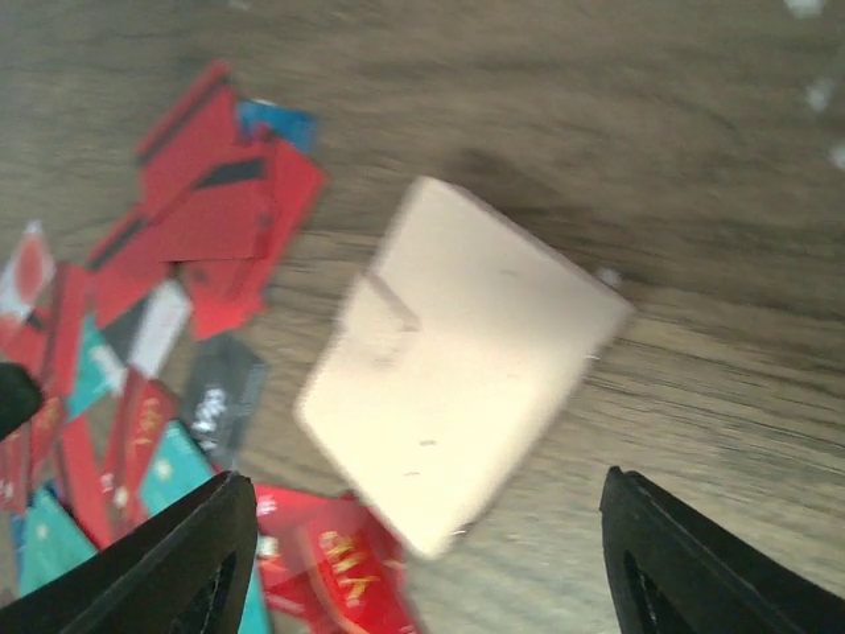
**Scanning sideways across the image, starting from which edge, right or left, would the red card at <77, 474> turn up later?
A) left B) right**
B

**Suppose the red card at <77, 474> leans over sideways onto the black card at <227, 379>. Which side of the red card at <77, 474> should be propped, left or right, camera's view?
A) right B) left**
A

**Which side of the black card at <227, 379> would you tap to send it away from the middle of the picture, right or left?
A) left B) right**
B

